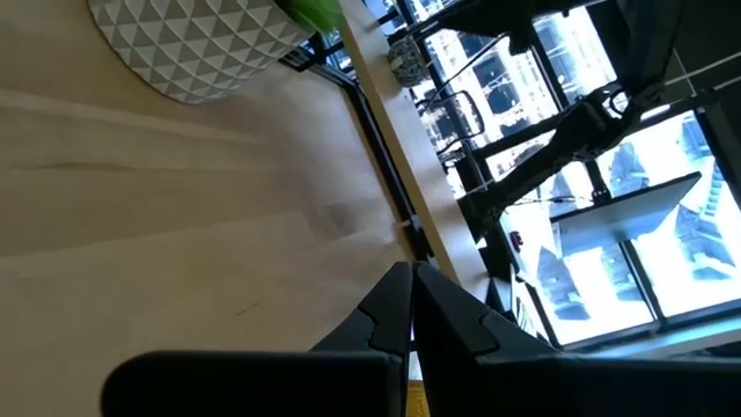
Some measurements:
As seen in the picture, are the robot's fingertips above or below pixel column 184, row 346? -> Above.
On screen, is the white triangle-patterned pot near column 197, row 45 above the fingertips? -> Yes.
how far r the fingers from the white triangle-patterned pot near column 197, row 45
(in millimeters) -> 260 mm.
